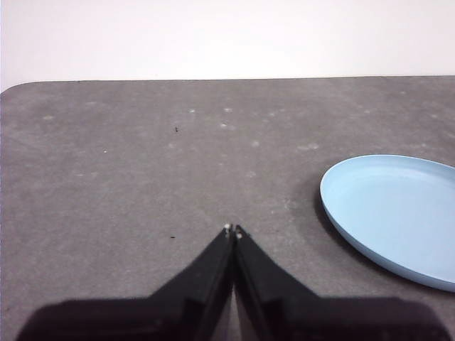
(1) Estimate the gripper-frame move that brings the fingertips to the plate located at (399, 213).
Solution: 172 mm right, 87 mm down and 184 mm forward
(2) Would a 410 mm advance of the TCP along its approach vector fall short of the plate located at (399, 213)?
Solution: no
